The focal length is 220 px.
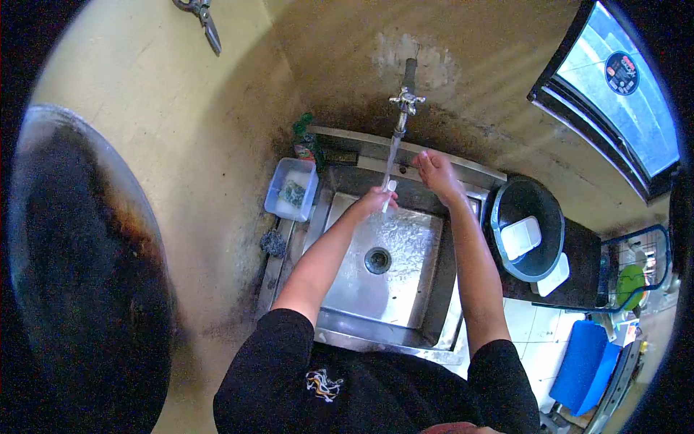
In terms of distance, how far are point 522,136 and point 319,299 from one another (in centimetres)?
69.5

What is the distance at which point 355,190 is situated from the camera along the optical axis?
94.3 cm

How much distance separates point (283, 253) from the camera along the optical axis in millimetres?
647

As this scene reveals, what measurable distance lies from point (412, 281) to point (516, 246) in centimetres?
43.3

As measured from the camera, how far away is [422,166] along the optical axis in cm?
41.7

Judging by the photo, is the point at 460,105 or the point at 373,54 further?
the point at 460,105

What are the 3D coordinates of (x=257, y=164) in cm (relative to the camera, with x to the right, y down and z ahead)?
(-22.0, -15.0, 50.8)

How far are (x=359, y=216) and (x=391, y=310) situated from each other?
18.35 inches

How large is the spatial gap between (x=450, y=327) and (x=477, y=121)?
0.612 metres

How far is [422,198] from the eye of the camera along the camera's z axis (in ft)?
2.932

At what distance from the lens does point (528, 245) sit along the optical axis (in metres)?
0.613

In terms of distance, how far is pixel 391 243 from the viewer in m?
0.868

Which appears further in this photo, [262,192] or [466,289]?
[262,192]

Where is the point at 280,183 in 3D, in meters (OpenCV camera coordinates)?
(-0.201, -0.124, 0.648)

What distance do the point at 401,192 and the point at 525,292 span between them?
0.694m

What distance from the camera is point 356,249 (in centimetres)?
87.1

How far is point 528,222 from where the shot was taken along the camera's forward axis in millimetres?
615

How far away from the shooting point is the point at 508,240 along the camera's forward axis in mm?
618

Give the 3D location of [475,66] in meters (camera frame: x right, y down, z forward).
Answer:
(0.277, -0.340, 0.322)

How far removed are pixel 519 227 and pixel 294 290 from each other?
76.6 centimetres
